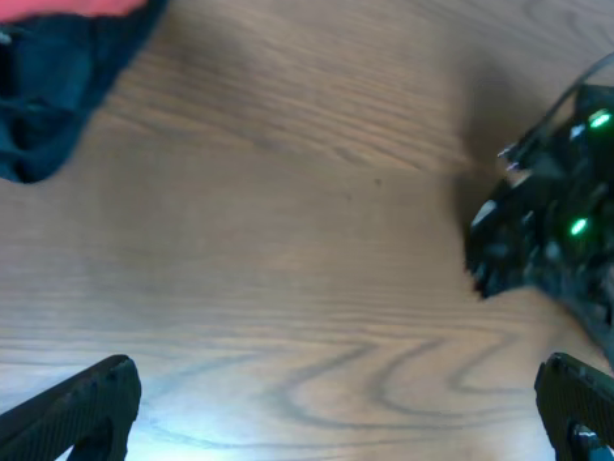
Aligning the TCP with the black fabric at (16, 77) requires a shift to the left.
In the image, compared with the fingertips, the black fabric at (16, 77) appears higher.
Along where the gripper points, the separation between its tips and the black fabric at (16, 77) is 19.6 cm.
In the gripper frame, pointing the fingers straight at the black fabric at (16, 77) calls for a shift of 19.6 cm left and 4.2 cm up.
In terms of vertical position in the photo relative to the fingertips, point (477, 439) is further down.
